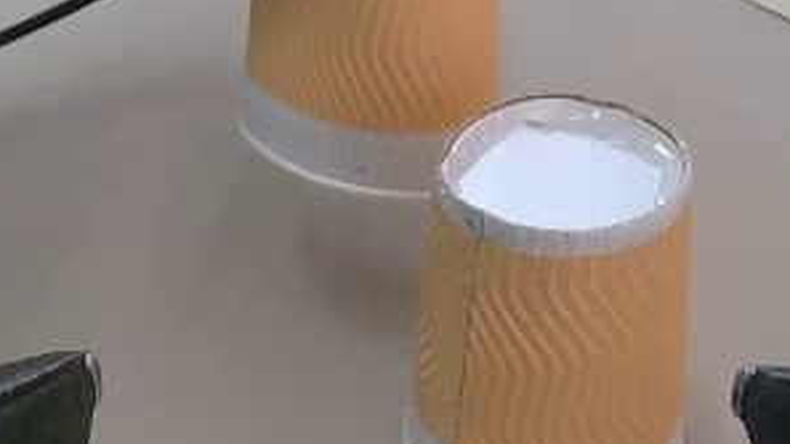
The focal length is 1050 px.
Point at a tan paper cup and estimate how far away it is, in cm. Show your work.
Location: (543, 432)
Edges: (424, 315), (687, 328)
Apparent span = √((687 - 424)² + (328 - 315)²) = 263 px
Physical span ≈ 5.7 cm
Distance from the camera = focal length · physical span / apparent span = 1050 · 5.7 / 263 = 22.8 cm
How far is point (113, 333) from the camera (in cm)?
31.2
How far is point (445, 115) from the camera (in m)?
0.287
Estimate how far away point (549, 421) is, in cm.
22.7
